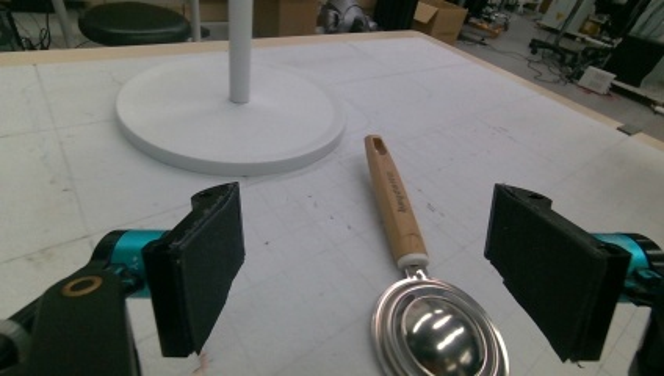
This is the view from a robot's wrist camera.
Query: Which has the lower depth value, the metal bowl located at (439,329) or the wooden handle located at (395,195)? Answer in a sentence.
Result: Looking at the metal bowl located at (439,329) and the wooden handle located at (395,195), the camera sits closer to the metal bowl.
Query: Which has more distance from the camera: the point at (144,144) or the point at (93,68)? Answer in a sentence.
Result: In terms of distance to the camera, between the point at (93,68) and the point at (144,144) the larger belongs to the point at (93,68).
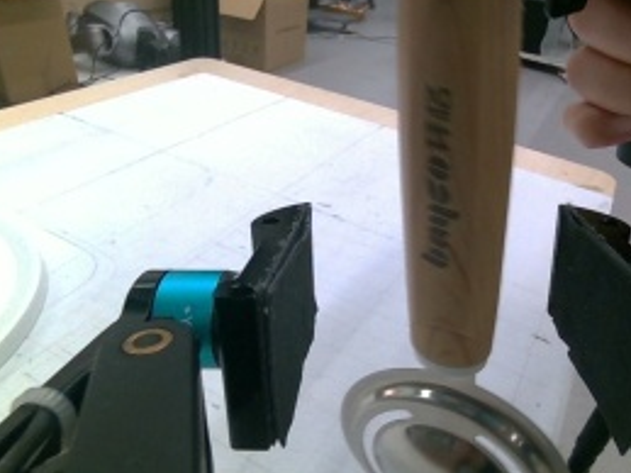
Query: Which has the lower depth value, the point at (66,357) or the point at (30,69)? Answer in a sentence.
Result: Looking at the point at (66,357) and the point at (30,69), the camera sits closer to the point at (66,357).
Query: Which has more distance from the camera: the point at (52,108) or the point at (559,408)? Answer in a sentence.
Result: In terms of distance to the camera, between the point at (559,408) and the point at (52,108) the larger belongs to the point at (52,108).
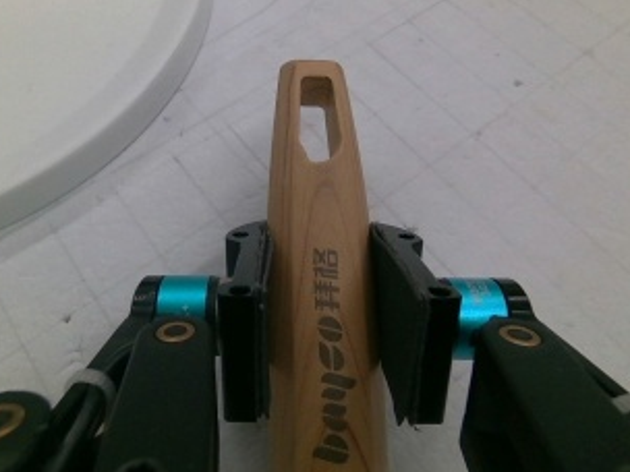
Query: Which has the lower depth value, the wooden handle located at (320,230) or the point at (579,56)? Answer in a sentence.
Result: Looking at the wooden handle located at (320,230) and the point at (579,56), the camera sits closer to the wooden handle located at (320,230).
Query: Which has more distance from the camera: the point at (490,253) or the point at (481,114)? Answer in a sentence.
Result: In terms of distance to the camera, between the point at (481,114) and the point at (490,253) the larger belongs to the point at (481,114).
